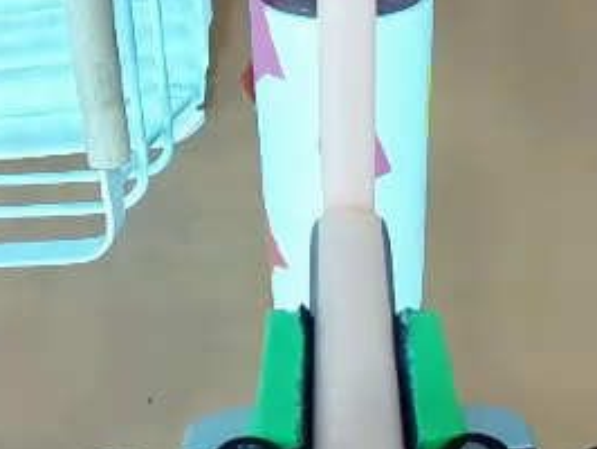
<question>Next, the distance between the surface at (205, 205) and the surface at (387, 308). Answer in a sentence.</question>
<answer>Going straight from the surface at (205, 205) to the surface at (387, 308) covers 26.4 cm.</answer>
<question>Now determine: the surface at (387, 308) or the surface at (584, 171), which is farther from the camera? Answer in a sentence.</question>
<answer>Between the surface at (584, 171) and the surface at (387, 308), the one that lies farther from the camera is the surface at (584, 171).</answer>
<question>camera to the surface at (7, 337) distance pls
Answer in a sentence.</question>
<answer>From where the picture was taken, the surface at (7, 337) is about 43.5 cm away.</answer>
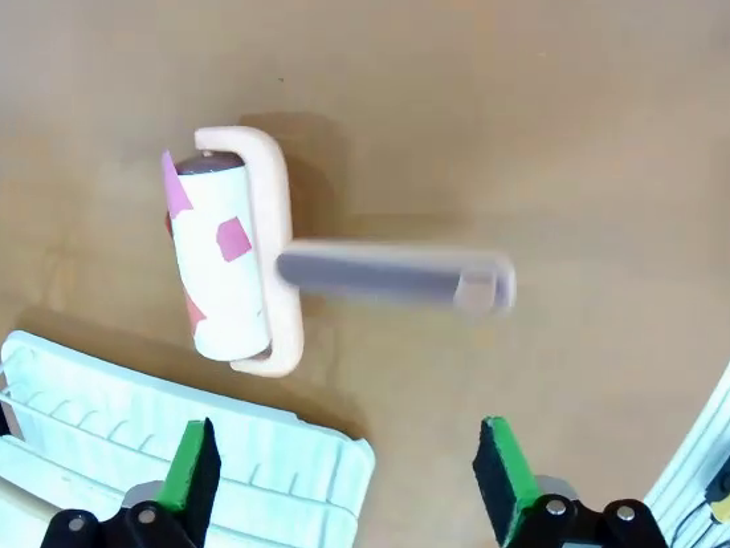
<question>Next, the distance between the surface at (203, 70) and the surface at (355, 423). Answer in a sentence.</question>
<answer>Going straight from the surface at (203, 70) to the surface at (355, 423) covers 23.6 cm.</answer>
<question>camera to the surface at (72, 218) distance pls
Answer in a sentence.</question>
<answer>From where the picture was taken, the surface at (72, 218) is about 27.3 cm away.</answer>
